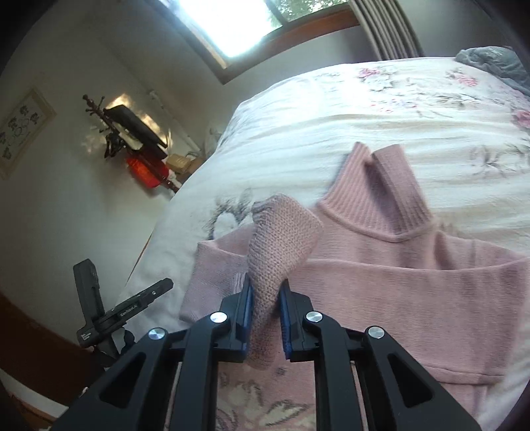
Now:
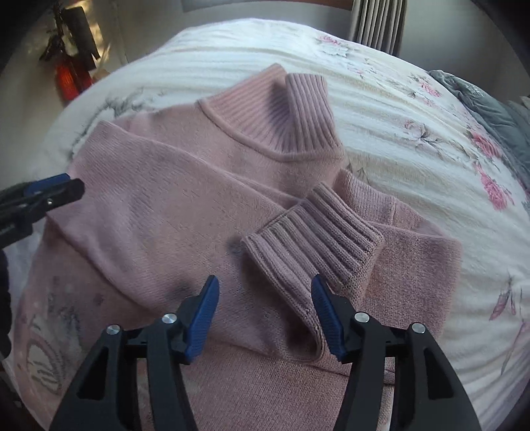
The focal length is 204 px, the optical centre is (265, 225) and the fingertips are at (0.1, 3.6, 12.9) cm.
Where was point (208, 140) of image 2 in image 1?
[341, 240]
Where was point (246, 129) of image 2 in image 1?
[364, 221]
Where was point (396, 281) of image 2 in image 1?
[485, 308]
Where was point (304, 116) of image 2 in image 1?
[401, 197]
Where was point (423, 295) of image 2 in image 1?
[503, 313]
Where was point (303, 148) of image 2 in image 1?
[409, 228]
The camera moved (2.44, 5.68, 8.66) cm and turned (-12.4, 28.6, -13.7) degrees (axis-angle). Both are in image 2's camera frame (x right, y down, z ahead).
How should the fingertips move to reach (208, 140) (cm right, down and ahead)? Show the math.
Same point in image 1: (341, 240)
Lens distortion: too large to triangulate
Depth: about 19.7 cm
Right of the camera: about -6.1 cm
Down from the camera: about -9.1 cm
Offset = (right, down, depth) - fingertips = (-6.1, -9.1, 19.7) - (0.1, 3.6, 12.9) = (-6.2, -12.7, 6.8) cm
Between the fingers? no
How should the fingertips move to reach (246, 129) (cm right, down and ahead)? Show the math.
Same point in image 1: (364, 221)
Lens distortion: too large to triangulate
Depth: about 20.8 cm
Right of the camera: about -2.1 cm
Down from the camera: about -10.7 cm
Offset = (right, down, depth) - fingertips = (-2.1, -10.7, 20.8) - (0.1, 3.6, 12.9) = (-2.2, -14.3, 7.9) cm
Between the fingers? no
